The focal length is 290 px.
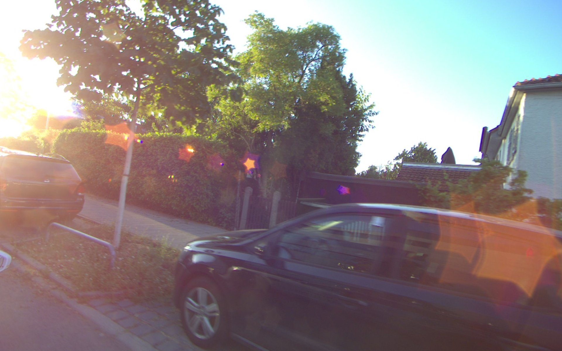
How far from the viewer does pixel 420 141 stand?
117ft

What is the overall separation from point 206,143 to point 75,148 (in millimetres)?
8308

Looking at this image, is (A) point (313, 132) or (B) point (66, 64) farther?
(A) point (313, 132)

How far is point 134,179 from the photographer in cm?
1017

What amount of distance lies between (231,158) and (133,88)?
517cm

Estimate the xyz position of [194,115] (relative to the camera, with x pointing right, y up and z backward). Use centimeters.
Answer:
(-142, 105, -466)

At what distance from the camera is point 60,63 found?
14.0ft

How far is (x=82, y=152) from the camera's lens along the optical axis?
12370 mm

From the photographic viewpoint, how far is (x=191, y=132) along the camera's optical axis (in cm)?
539

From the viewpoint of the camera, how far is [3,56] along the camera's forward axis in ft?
31.8

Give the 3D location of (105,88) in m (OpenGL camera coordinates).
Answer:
(-2.56, 1.32, -4.18)

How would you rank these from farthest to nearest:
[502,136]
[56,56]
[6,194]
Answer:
1. [502,136]
2. [6,194]
3. [56,56]

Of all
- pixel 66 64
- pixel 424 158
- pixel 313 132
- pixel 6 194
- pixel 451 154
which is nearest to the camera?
pixel 66 64

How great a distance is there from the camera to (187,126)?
4823mm

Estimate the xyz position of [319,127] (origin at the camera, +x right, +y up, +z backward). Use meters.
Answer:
(1.16, 1.66, -9.00)

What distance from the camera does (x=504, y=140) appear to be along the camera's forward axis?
1430cm

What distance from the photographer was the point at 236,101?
4.43 m

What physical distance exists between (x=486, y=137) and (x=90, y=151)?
62.5 feet

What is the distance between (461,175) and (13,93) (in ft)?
63.0

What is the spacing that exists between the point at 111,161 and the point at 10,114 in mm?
3494

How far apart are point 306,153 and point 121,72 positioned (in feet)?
24.2

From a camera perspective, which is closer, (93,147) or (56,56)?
(56,56)

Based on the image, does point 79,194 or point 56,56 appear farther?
point 79,194
